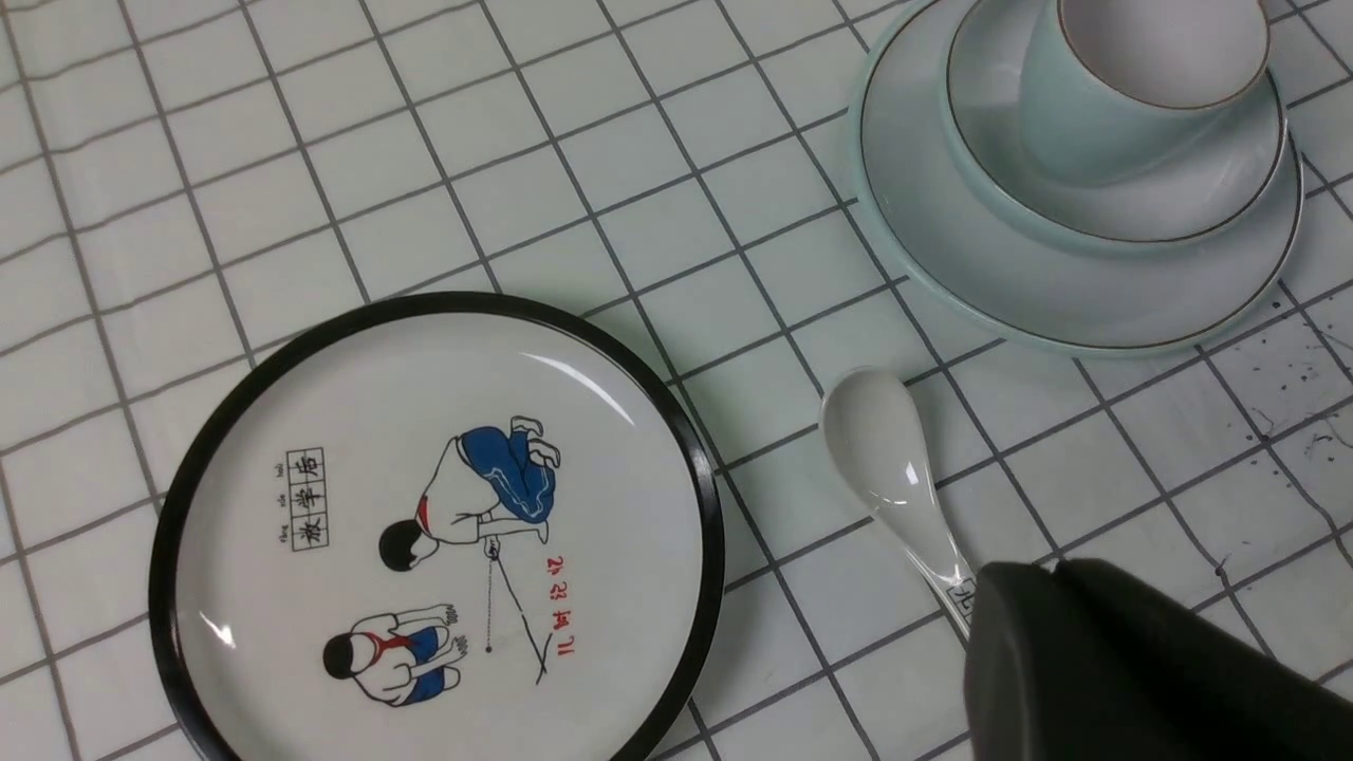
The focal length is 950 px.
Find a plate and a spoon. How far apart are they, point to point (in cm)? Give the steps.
Plate: pixel (439, 551), depth: about 33.5 cm
Spoon: pixel (871, 421), depth: about 34.7 cm
Difference across the image: about 16.0 cm
Depth difference = 34.7 - 33.5 = 1.2 cm
Total distance = sqrt(difference across the image^2 + depth difference^2) = sqrt(16.0^2 + 1.2^2) = 16.0 cm
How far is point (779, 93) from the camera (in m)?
0.411
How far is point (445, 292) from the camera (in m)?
0.349
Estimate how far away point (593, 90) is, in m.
0.408
